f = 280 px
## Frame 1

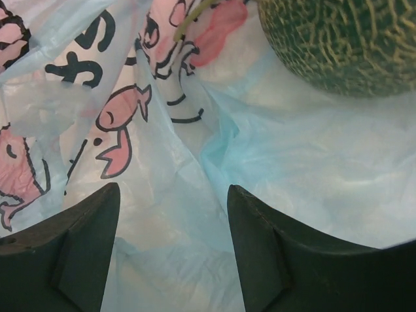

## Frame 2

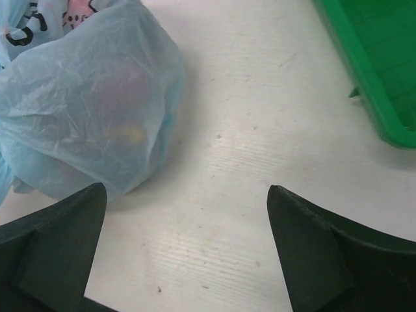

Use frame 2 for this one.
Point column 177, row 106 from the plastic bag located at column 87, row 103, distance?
4.9 inches
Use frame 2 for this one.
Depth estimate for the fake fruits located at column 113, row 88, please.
8.5 inches
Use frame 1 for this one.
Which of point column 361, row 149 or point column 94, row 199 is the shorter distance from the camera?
point column 94, row 199
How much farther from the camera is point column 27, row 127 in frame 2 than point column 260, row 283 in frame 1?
4.0 inches
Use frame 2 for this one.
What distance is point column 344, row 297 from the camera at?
3.1 inches
